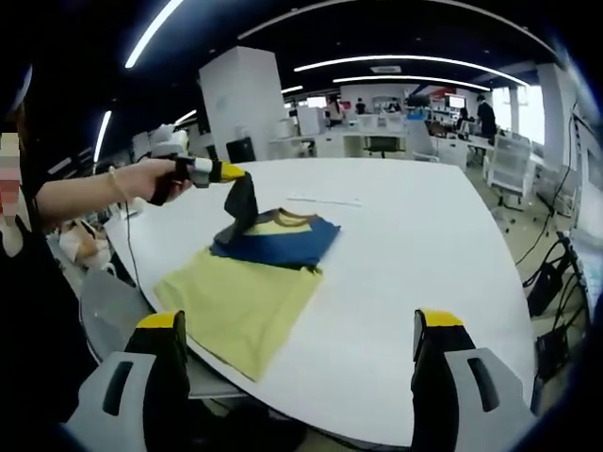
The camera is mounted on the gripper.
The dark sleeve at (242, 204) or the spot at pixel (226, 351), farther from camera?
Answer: The dark sleeve at (242, 204) sits farther back.
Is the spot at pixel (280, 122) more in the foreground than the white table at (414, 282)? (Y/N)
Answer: N
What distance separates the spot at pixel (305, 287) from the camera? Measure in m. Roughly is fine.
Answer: About 0.36 meters from the camera.
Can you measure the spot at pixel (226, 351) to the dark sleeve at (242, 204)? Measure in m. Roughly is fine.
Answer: approx 0.26 meters
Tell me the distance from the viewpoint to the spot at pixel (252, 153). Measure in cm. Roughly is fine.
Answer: It's 299 centimeters away.
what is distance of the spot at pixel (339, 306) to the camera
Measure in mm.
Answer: The camera is 312 millimeters from the spot at pixel (339, 306).
